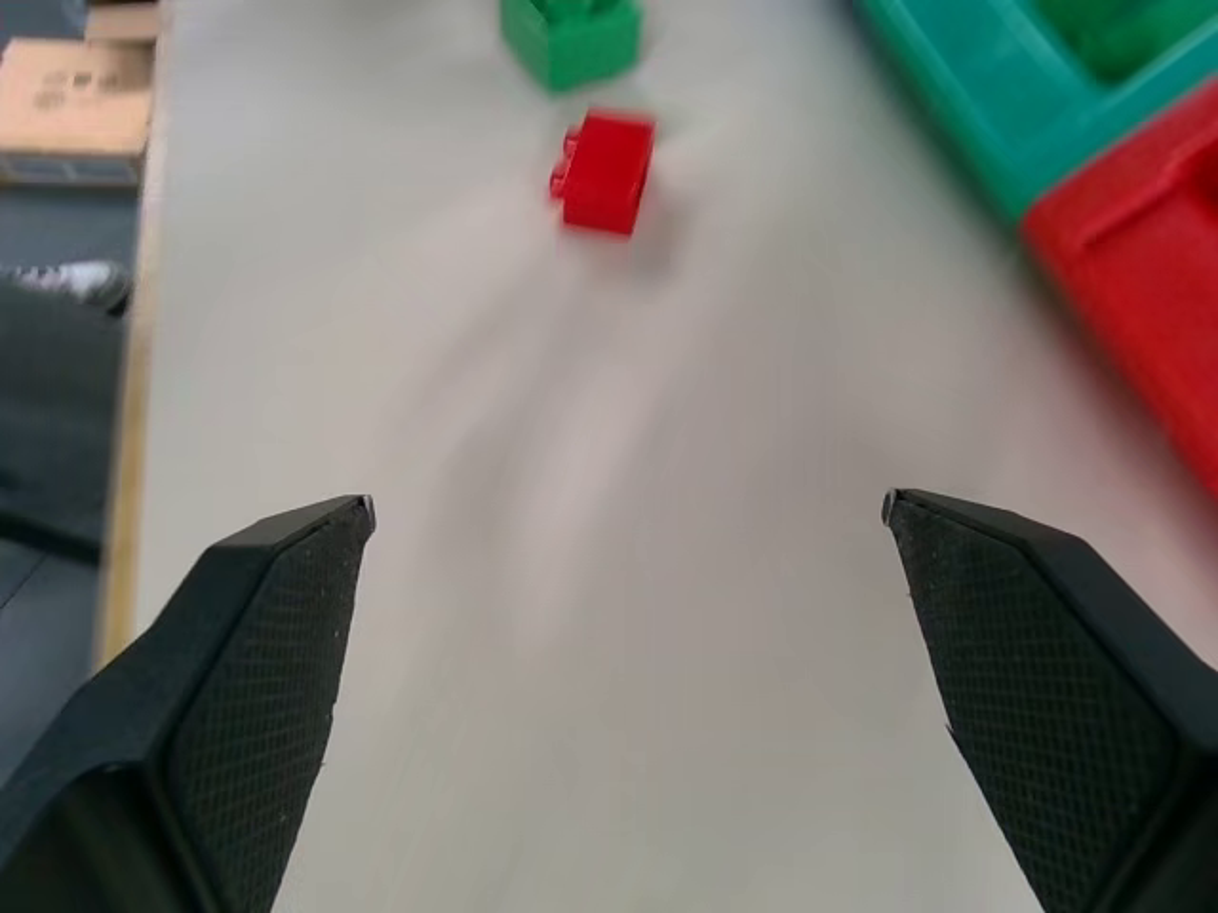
Q: Determine the physical width of the red block at (598, 179). Reply in plain English.
A: That'd be about 22 mm.
Q: What's the camera depth reading for the red block at (598, 179)? Reply in plain English.
A: Depth: 181 mm.
